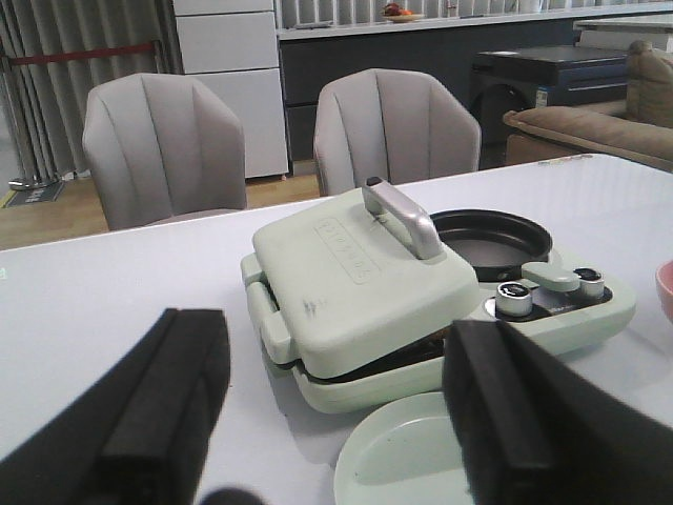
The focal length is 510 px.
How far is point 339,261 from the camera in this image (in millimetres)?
494

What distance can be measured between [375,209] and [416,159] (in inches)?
38.95

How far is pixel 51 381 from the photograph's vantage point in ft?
1.751

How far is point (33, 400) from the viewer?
509 millimetres

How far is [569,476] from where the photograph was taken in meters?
0.074

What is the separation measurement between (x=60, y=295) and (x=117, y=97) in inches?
42.87

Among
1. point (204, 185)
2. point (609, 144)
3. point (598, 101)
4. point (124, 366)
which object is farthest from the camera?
point (598, 101)

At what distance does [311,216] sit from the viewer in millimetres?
593

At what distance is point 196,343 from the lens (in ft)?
0.318

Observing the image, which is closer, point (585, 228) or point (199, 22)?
point (585, 228)

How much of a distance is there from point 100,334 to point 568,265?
54.0cm

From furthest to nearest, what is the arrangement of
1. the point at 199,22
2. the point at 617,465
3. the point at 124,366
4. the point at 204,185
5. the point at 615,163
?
the point at 199,22
the point at 204,185
the point at 615,163
the point at 124,366
the point at 617,465

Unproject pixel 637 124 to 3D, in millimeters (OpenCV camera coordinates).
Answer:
(905, -315, 1568)

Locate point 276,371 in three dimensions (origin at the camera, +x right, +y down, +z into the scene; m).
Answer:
(-0.061, 0.141, 0.511)

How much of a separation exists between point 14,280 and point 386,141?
3.367 ft

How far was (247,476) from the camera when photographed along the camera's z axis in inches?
16.18

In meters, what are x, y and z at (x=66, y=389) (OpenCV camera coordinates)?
(-0.271, 0.161, 0.520)

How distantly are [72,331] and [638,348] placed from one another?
626 mm

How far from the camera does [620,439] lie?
2.65 inches

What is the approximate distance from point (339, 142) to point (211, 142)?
519mm

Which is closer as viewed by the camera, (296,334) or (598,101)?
(296,334)

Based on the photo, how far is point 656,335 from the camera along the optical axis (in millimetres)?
548

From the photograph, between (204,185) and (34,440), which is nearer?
(34,440)
